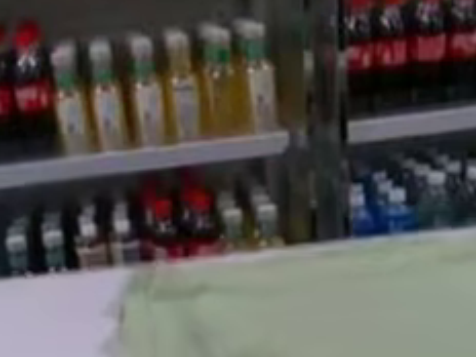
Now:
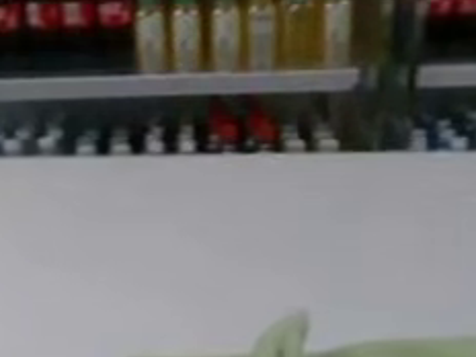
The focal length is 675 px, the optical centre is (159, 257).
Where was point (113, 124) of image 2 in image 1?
[44, 208]
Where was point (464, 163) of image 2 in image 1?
[403, 248]
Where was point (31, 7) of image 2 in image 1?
out of view
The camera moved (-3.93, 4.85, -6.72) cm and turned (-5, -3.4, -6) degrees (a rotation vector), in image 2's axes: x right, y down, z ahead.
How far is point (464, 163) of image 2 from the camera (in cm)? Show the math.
Same point in image 1: (403, 248)
Lens distortion: small
Corrected for the turn = (403, 248) rotated by (5, 3.4, 6) degrees = (453, 217)
Disparity in y = 217 - 163 = 54 px
Pixels from centre = 217 - 257 = -40 px
Depth = (focal length * move down - pixels from centre * move ahead) / disparity = (675 * 4.85 - (-40) * (-6.72)) / 54 = (3273.75 - 268.8) / 54 = 3004.95 / 54 = 55.6 cm
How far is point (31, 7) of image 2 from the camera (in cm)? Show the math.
Same point in image 1: out of view, so can't triangulate
Depth ≈ 130.4 cm
